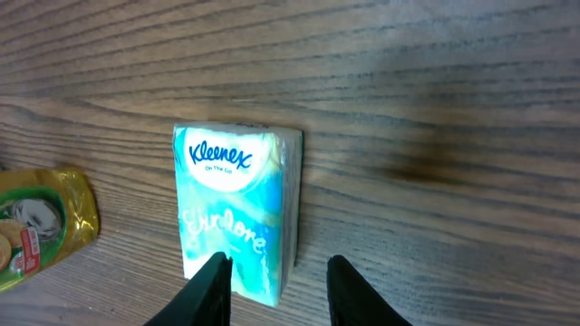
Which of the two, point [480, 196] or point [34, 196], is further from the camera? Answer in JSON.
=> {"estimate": "point [34, 196]"}
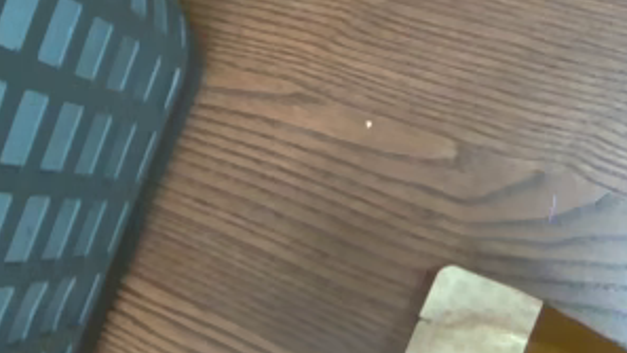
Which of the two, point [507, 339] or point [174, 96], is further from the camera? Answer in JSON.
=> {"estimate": "point [174, 96]"}
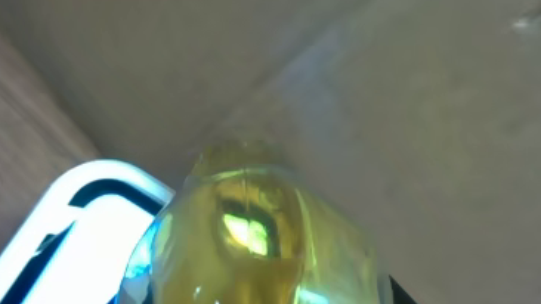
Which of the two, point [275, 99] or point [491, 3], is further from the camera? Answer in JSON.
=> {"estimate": "point [275, 99]"}
